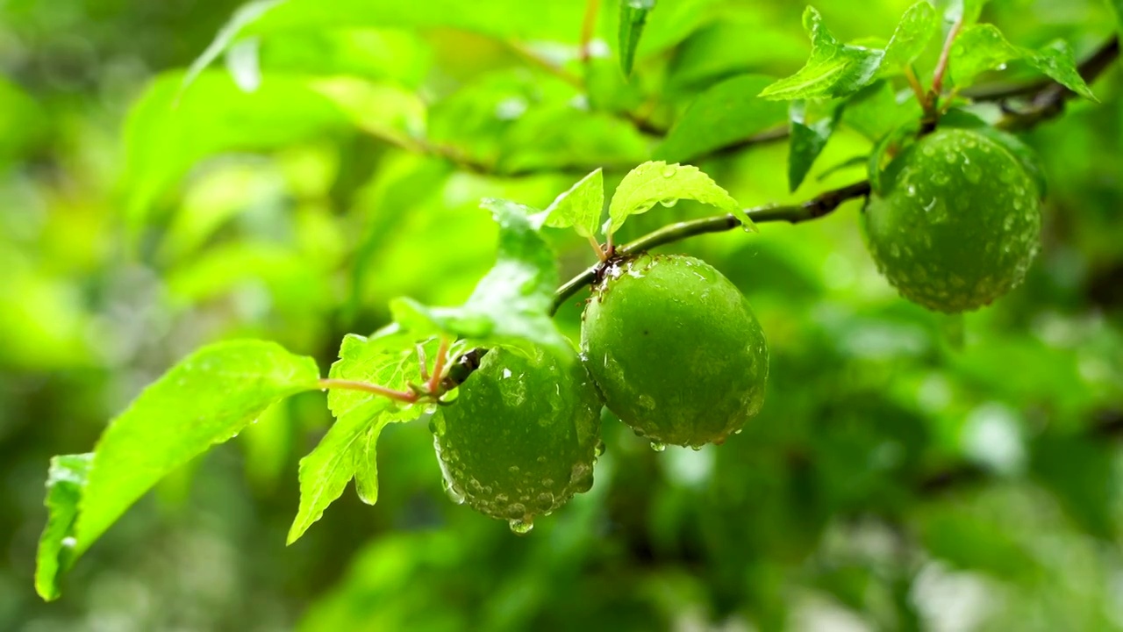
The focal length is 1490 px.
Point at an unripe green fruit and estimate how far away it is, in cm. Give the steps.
Location: (675, 348)
Opposite edges: (610, 268), (738, 430)
Apparent size = sqrt((738 - 610)^2 + (430 - 268)^2) = 206 px
Physical size: about 3.5 cm
Depth = focal length * physical size / apparent size = 1490 * 3.5 / 206 = 25.3 cm
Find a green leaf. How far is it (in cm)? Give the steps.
Location: (169, 434)
Opposite edges: (39, 556), (280, 347)
Apparent size = sqrt((280 - 39)^2 + (556 - 347)^2) = 319 px
Physical size: about 5.0 cm
Depth = focal length * physical size / apparent size = 1490 * 5.0 / 319 = 23.4 cm
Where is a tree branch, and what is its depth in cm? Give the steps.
Location: (721, 226)
Opposite edges: (554, 294), (867, 183)
Apparent size = sqrt((867 - 554)^2 + (294 - 183)^2) = 332 px
Physical size: about 6.2 cm
Depth = focal length * physical size / apparent size = 1490 * 6.2 / 332 = 27.8 cm
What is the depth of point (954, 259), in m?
0.269
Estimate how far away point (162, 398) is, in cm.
23.3
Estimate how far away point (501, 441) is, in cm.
25.0
